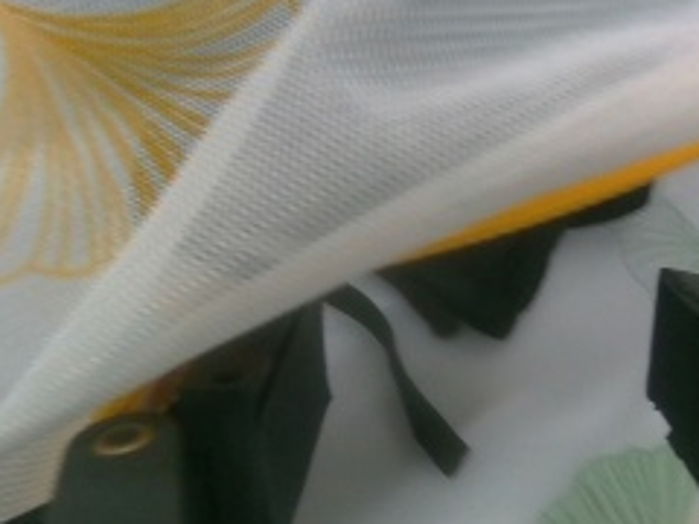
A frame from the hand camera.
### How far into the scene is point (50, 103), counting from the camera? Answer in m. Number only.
0.148

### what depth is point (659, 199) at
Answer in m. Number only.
0.171

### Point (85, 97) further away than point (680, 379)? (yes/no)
yes

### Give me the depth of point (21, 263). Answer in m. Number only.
0.132

